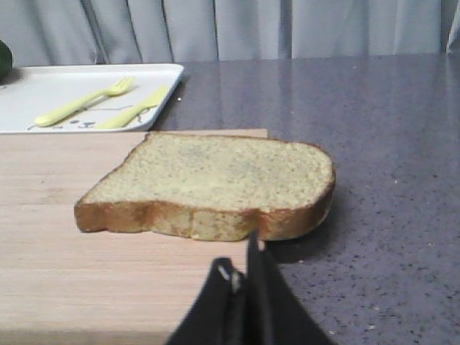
| left or right from the fingertips to the bread | left |
| the cutting board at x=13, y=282 offset from gripper (L/R) | left: 113 millimeters |
